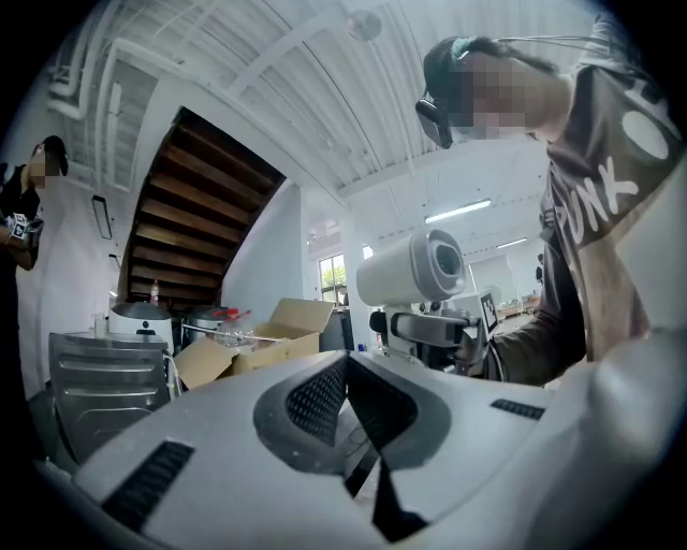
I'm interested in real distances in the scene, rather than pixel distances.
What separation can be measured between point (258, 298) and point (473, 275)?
599.2 cm

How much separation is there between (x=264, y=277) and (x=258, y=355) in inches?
44.62

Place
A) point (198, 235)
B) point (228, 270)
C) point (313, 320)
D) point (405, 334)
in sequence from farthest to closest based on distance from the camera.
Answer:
point (228, 270), point (198, 235), point (313, 320), point (405, 334)

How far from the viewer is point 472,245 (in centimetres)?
395.5

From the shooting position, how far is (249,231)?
1767 millimetres

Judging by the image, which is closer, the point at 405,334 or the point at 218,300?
the point at 405,334

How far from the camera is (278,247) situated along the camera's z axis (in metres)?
1.62

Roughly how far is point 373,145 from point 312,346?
2005mm

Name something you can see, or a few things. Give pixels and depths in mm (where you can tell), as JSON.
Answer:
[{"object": "open cardboard box", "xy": [268, 338]}, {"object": "dark wooden staircase", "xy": [199, 215], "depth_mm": 1377}]

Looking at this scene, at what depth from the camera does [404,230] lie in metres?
3.35

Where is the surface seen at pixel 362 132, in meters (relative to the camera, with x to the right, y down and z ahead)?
(0.174, -1.427, 1.323)

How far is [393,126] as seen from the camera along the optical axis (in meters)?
1.25

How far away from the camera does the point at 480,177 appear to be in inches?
72.29

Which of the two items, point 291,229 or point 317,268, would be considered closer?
point 291,229

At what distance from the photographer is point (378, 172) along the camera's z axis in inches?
72.55

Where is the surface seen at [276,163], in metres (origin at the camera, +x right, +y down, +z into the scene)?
(-0.662, -1.067, 1.320)

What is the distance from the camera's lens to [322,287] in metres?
3.88

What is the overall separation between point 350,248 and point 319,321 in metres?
1.31
